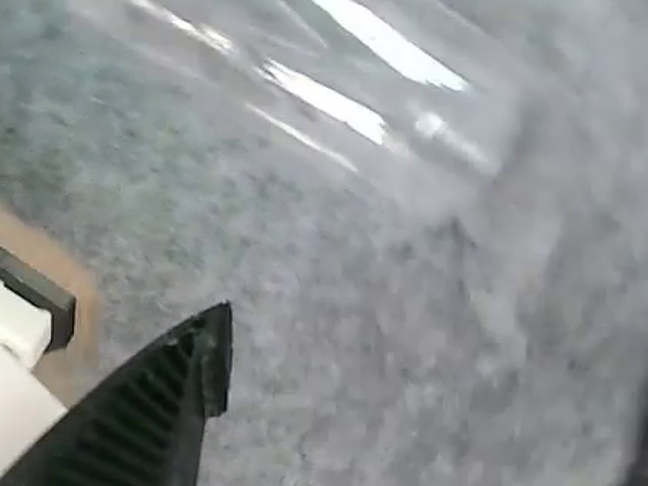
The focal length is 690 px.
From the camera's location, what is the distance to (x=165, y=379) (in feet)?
0.361

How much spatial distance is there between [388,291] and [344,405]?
1.73 inches

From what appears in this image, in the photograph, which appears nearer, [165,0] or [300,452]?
[165,0]

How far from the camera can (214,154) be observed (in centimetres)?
17.5

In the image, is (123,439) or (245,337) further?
(245,337)

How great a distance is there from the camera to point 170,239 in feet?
0.618

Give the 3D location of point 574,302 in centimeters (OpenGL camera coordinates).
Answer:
(6.9, -1.6, -19.4)

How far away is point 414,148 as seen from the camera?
0.173 metres

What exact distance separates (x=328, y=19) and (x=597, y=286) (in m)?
0.102

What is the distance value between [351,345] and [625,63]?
4.07 inches

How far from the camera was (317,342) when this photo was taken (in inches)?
8.02

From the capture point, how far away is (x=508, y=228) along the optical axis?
0.600 feet

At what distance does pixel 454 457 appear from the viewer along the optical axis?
8.84 inches

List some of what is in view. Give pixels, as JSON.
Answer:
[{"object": "capless clear bottle", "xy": [311, 53]}]

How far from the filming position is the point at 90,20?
0.524 feet

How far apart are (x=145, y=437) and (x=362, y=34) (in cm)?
10.3

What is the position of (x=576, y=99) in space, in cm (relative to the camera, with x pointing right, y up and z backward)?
(6.0, 3.4, -16.5)

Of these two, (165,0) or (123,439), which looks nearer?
(123,439)
